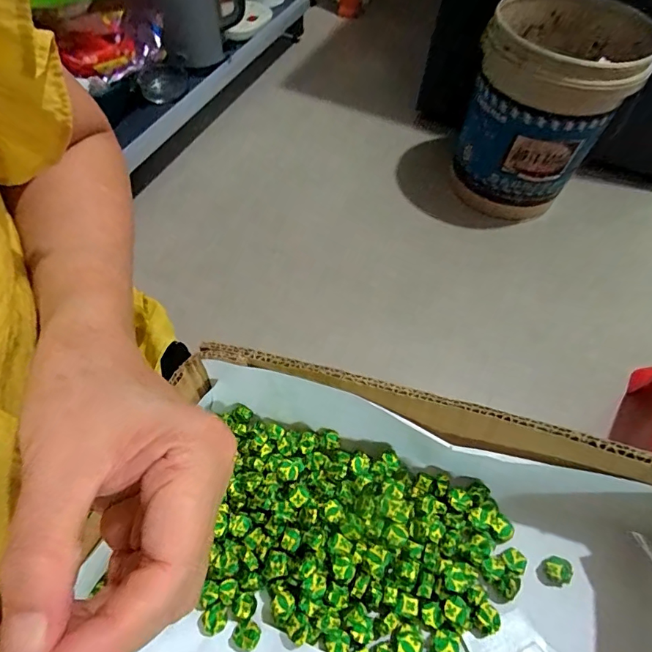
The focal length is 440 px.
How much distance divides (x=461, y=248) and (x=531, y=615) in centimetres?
82.9

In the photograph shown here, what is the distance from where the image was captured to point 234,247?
3.377ft

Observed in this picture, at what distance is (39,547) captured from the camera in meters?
0.113

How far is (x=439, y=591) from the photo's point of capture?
0.220m

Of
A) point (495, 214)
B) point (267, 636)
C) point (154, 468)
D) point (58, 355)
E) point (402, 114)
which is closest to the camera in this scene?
point (154, 468)

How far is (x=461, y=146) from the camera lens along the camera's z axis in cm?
90.6

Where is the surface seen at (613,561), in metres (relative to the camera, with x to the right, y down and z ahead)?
(0.149, 0.123, 0.230)

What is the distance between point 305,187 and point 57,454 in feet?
3.102

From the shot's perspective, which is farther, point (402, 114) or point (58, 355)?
point (402, 114)

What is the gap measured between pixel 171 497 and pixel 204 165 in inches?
40.07

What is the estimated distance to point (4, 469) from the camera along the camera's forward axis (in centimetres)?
16.2

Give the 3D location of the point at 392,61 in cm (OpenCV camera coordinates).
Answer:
(17.6, -71.2, 123.7)

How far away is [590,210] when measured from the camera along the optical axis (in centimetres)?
95.8

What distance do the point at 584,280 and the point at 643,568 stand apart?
0.832 metres

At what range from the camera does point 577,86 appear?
2.346ft

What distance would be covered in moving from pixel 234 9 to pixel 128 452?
1122 mm

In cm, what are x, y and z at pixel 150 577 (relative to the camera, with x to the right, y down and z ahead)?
(-4.9, 7.1, 11.9)

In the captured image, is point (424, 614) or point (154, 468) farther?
point (424, 614)

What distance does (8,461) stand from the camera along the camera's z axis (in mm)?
163

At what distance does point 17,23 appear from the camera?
138mm

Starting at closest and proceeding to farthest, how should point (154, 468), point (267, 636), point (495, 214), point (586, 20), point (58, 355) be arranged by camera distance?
point (154, 468) < point (58, 355) < point (267, 636) < point (586, 20) < point (495, 214)

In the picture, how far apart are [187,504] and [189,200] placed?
1010mm
